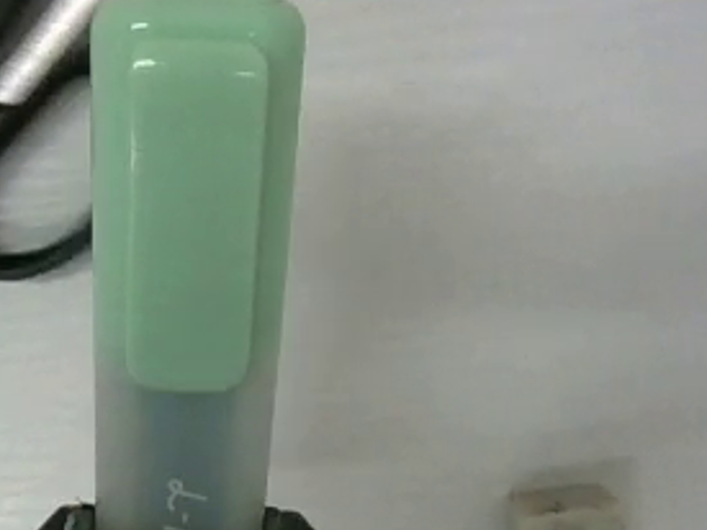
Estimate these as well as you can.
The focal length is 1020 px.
the spot at pixel (687, 315) distance from lens ... 21 cm
depth at the spot at pixel (227, 492) ... 13 cm
the spot at pixel (667, 243) depth (from camera) ... 21 cm
Distance (the spot at pixel (227, 492), the spot at pixel (150, 292)) ... 3 cm
z offset the spot at pixel (536, 482) from the spot at pixel (150, 292) ... 10 cm
depth at the spot at pixel (479, 127) ... 20 cm
measured depth of the spot at pixel (698, 86) ... 20 cm
